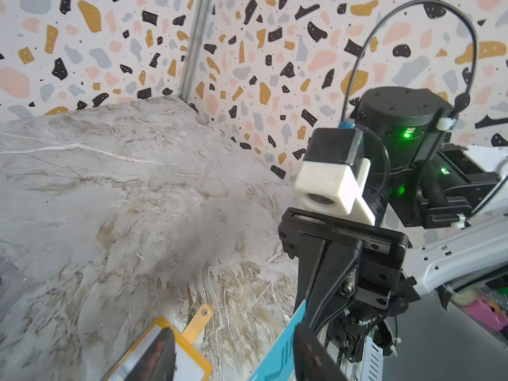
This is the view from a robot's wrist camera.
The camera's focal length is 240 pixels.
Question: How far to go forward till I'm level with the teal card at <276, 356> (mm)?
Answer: 31 millimetres

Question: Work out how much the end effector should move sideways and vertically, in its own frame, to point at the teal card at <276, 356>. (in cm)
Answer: right 2.8 centimetres, down 5.7 centimetres

